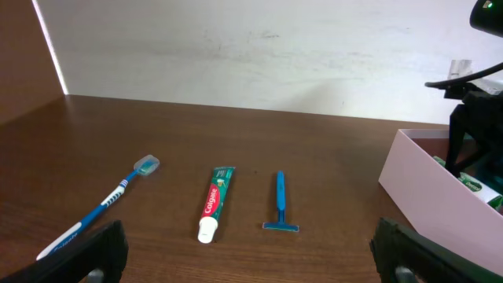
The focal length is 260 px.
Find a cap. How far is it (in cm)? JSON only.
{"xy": [208, 224], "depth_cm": 28.6}
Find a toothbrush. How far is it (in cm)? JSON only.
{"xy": [147, 164], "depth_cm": 39.1}
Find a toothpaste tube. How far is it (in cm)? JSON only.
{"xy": [222, 172], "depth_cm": 38.0}
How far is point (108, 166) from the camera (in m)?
0.402
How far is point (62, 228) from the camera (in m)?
0.295
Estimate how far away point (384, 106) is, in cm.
59.5
